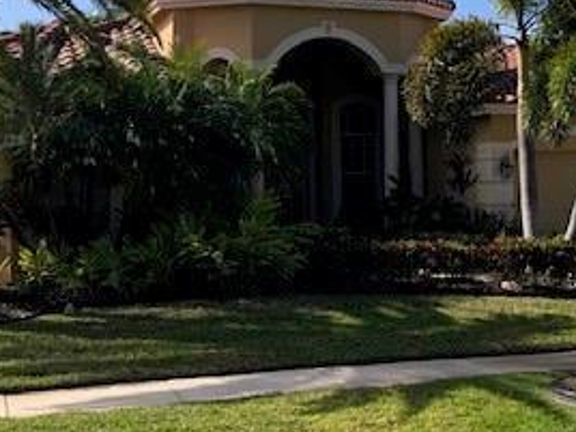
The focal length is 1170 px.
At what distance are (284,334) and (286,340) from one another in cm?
40

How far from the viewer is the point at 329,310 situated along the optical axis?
1419cm

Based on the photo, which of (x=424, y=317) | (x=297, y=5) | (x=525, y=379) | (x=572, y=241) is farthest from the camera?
(x=297, y=5)

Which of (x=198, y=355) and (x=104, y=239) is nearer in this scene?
(x=198, y=355)

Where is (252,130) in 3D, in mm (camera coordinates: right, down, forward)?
(-501, -1222, 16561)

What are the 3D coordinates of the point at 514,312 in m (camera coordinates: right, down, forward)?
(2.72, 1.16, 14.03)

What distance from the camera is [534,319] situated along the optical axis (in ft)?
44.4

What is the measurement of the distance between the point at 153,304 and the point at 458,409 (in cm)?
664

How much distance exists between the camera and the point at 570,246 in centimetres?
1609

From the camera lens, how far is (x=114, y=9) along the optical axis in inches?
592

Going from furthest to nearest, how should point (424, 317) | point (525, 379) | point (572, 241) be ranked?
point (572, 241) → point (424, 317) → point (525, 379)

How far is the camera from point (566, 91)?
1620cm

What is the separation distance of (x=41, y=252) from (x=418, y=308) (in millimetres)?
5265

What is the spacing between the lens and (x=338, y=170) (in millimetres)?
23365

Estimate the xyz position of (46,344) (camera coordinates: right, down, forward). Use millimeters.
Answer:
(-2473, 1312, 12198)

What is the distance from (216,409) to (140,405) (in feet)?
2.28

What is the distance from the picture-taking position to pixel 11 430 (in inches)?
340

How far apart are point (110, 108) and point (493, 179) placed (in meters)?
7.87

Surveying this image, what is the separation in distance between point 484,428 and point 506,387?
143 centimetres

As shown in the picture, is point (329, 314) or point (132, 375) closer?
point (132, 375)

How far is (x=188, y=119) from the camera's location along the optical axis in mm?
16410

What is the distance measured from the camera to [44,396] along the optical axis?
9.99 meters

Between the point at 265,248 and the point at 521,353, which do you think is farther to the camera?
the point at 265,248
